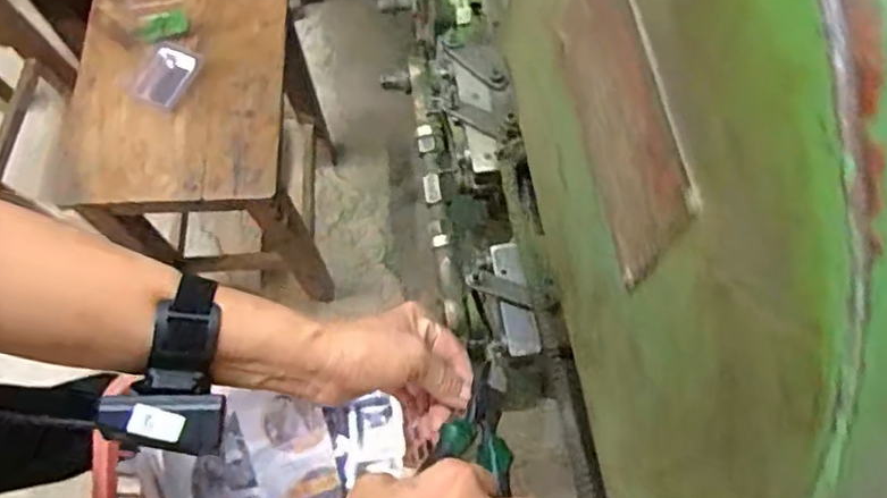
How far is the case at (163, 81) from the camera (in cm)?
85.5
